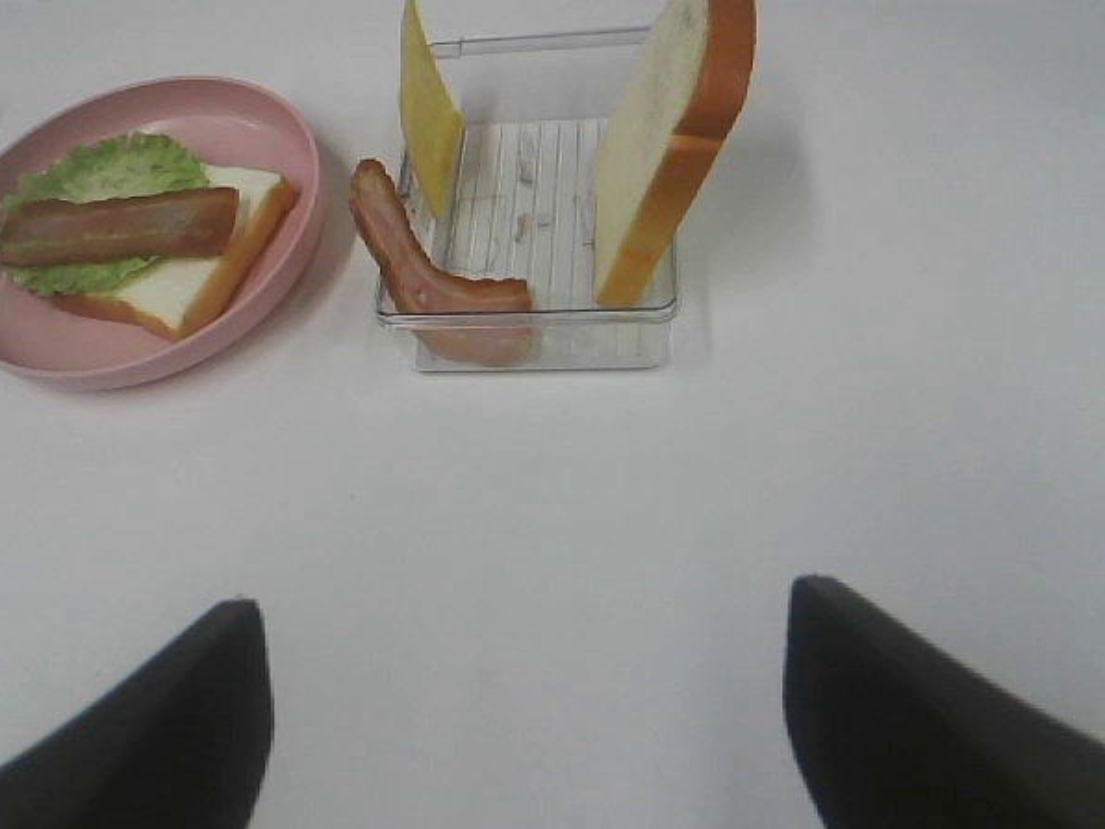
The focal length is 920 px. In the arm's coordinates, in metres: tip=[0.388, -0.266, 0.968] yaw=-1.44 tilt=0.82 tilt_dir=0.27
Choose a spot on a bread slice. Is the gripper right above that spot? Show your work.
Bread slice: pixel (666, 130)
Going straight down, the gripper lands at: (590, 784)
Gap right in the image ≈ 0.042 m
Gap up in the image ≈ 0.237 m
Image right, in the arm's axes = (cos(yaw), sin(yaw)) = (cos(-1.44), sin(-1.44)) = (0.130, -0.991)
Image up, in the arm's axes = (-sin(yaw), cos(yaw)) = (0.991, 0.130)
Move = gap right * image right + gap up * image up = 0.042 * (0.130, -0.991) + 0.237 * (0.991, 0.130) = (0.240, -0.011) m
Goal = tip + move = (0.388, -0.266) + (0.240, -0.011) = (0.628, -0.277) m
Length of the move = sqrt(0.240^2 + (-0.011)^2) = 0.240 m
Lined up (within 0.02 m)? 0.240 >= 0.02, so no
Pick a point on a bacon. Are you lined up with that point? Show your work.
Bacon: pixel (191, 221)
Going straight down, the gripper lands at: (590, 784)
Gap right in the image ≈ -0.188 m
Gap up in the image ≈ 0.263 m
Image right, in the arm's axes = (cos(yaw), sin(yaw)) = (cos(-1.44), sin(-1.44)) = (0.130, -0.991)
Image up, in the arm's axes = (-sin(yaw), cos(yaw)) = (0.991, 0.130)
Move = gap right * image right + gap up * image up = -0.188 * (0.130, -0.991) + 0.263 * (0.991, 0.130) = (0.236, 0.220) m
Goal = tip + move = (0.388, -0.266) + (0.236, 0.220) = (0.624, -0.046) m
Length of the move = sqrt(0.236^2 + 0.220^2) = 0.323 m
Lined up (within 0.02 m)? 0.323 >= 0.02, so no
